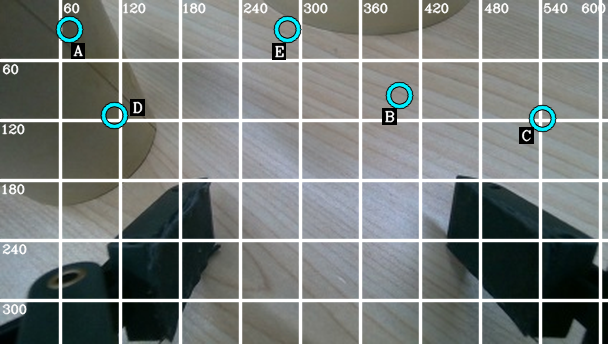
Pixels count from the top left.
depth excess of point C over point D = 3.2 cm.
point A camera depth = 7.3 cm.
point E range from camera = 15.6 cm.
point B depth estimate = 13.4 cm.
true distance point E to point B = 6.6 cm.
